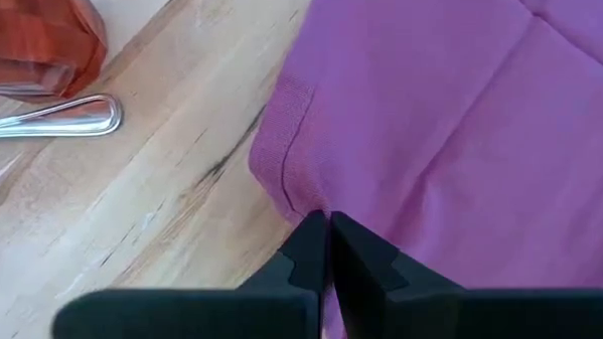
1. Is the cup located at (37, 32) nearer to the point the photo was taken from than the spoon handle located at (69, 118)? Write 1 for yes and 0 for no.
1
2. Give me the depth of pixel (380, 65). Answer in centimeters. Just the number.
17.9
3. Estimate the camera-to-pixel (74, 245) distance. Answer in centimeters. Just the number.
16.4
